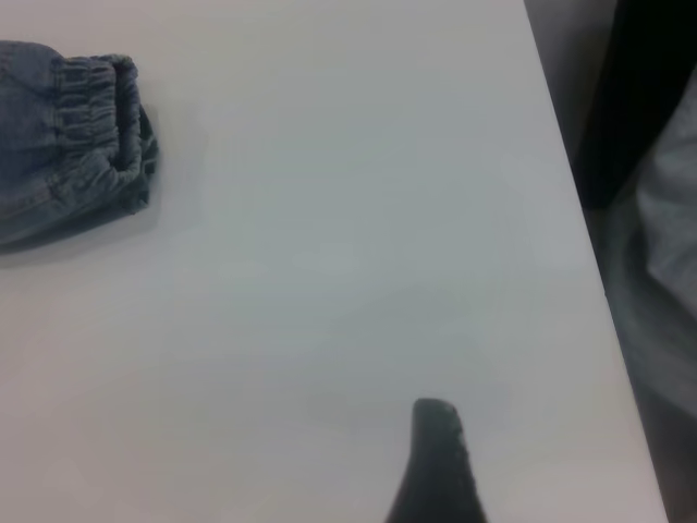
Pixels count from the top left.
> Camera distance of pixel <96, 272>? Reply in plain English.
The distance between the lens and pixel <96, 272> is 19.5 inches.
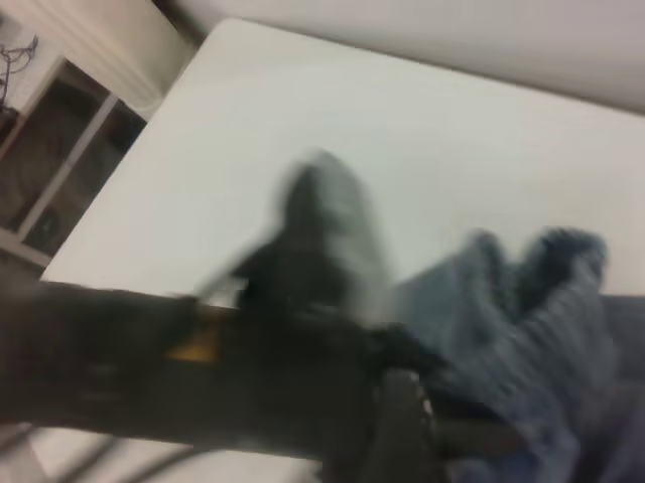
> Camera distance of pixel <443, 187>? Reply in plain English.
The distance between the lens and pixel <443, 187> is 21.2 inches.
